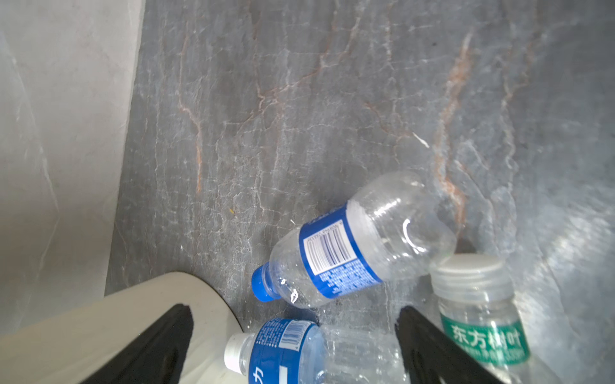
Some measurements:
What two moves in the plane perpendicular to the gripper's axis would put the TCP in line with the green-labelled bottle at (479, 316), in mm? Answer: right by 108 mm; down by 27 mm
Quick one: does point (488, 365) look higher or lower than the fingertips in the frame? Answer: lower
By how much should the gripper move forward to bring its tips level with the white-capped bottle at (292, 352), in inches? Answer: 1.4 in
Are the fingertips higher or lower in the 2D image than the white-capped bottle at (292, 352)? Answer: higher
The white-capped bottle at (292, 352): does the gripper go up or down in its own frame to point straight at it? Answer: down
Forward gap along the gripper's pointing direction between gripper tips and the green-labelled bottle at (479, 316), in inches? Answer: 0.7 in
